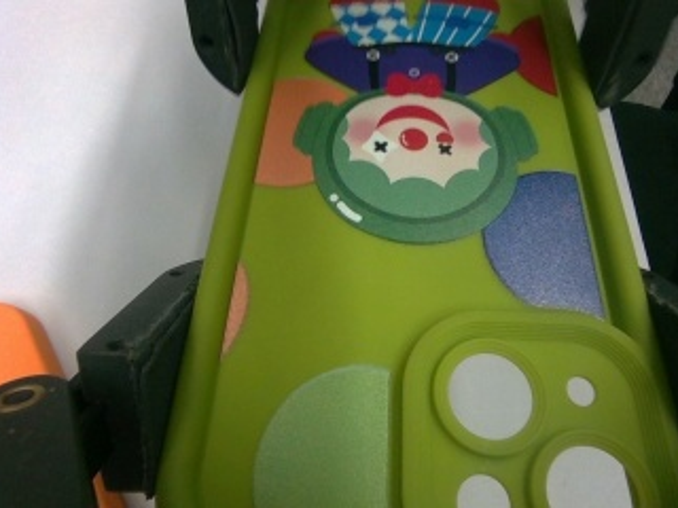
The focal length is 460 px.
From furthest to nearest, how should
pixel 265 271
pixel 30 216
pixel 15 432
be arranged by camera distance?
pixel 30 216, pixel 265 271, pixel 15 432

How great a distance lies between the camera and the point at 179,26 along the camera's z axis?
0.221m

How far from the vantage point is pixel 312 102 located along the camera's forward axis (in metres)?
0.097

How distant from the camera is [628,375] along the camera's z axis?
66 mm

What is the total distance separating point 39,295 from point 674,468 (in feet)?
0.626

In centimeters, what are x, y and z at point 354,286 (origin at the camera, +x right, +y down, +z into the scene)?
(0.3, 0.6, 7.7)

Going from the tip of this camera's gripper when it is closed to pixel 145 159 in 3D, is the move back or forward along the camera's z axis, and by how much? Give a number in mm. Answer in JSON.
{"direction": "forward", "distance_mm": 80}

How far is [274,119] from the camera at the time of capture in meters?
0.096

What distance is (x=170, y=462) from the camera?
2.52 inches

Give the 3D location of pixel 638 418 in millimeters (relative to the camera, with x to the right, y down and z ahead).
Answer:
(43, 23, 63)

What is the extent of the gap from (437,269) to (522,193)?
0.075 feet

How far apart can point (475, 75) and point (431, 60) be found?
0.010 m

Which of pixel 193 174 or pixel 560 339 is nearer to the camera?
pixel 560 339

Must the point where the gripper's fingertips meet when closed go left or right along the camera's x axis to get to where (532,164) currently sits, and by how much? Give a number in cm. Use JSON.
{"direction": "right", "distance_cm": 2.2}

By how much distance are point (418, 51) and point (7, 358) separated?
0.154 meters

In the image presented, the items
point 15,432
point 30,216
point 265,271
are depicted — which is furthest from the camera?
point 30,216

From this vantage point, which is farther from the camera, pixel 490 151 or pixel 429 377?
pixel 490 151

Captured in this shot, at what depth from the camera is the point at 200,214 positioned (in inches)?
7.21

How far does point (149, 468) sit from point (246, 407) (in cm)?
1.5

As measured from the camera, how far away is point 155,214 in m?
0.183

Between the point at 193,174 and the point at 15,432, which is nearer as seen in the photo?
the point at 15,432

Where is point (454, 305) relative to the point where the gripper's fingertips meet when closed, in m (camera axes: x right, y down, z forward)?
(0.004, 0.001, -0.037)

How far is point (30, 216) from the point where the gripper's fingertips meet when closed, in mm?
154

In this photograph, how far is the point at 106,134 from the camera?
0.198 metres

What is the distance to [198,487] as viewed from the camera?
0.063 metres

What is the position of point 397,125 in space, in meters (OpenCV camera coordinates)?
(0.012, -0.026, 0.092)

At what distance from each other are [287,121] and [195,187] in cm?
10.4
